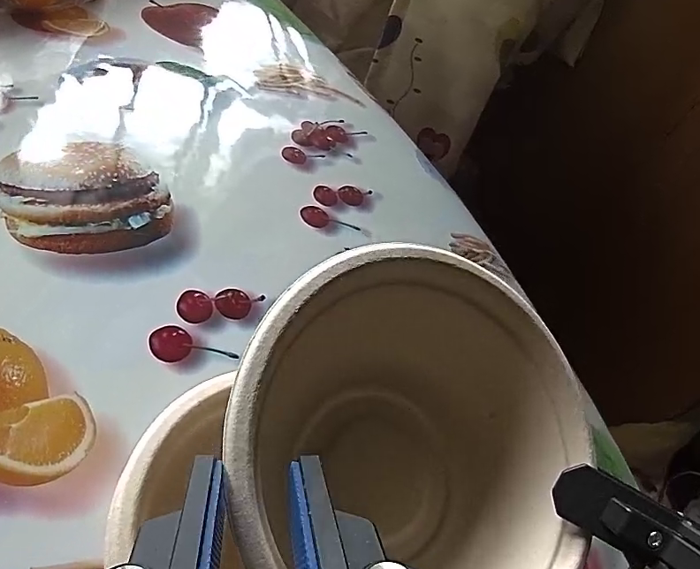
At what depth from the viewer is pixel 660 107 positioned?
834 millimetres

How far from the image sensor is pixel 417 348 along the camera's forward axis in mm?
184

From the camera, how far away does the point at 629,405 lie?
0.938 m

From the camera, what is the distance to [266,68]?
42.1 cm

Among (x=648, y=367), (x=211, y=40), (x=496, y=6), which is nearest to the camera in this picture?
(x=211, y=40)

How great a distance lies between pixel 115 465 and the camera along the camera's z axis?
184 mm

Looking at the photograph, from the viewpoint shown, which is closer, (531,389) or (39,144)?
(531,389)

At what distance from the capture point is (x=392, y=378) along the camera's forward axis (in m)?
0.185

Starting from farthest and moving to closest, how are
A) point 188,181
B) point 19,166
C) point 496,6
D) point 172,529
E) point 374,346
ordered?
point 496,6 > point 188,181 > point 19,166 > point 374,346 > point 172,529

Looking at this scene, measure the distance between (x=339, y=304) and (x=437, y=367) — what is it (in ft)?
0.163

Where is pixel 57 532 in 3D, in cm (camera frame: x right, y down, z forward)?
(-10.1, 8.7, 15.6)

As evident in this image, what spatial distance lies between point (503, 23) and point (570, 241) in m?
0.530

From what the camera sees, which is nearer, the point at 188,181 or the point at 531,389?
the point at 531,389

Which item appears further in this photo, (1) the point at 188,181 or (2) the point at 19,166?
(1) the point at 188,181

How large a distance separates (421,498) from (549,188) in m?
0.926

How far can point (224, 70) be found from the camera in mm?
396

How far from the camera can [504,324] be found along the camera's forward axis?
182 mm

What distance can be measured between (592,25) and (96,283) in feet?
3.300

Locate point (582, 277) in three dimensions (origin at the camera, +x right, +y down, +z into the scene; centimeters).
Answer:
(44.7, -2.0, 97.8)

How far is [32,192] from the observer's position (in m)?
0.236

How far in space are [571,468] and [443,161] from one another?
54.6 cm

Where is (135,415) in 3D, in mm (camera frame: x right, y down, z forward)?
(-85, 52, 200)

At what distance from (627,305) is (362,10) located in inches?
26.79
